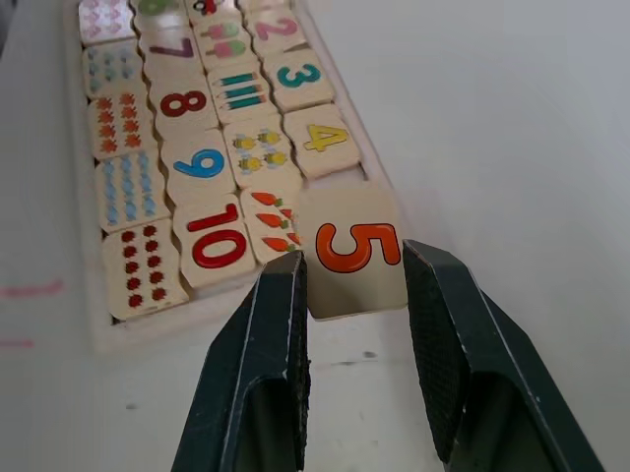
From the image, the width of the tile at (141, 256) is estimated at 2.8 centimeters.
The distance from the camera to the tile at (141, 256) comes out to 15.0 centimeters.
